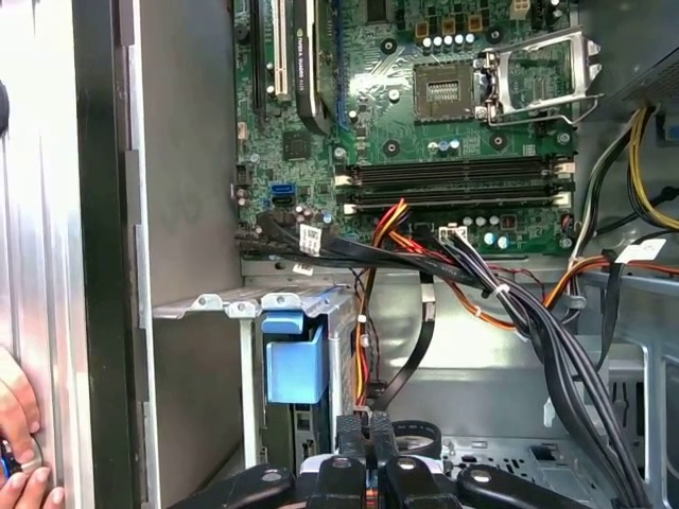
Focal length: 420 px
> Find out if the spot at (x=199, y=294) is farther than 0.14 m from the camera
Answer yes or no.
yes
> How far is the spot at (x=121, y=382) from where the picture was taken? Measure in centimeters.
18 cm
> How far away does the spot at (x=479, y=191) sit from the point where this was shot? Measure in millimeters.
290 mm
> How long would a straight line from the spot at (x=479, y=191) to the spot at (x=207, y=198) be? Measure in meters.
0.19 m
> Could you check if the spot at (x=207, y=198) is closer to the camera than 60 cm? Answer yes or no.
yes
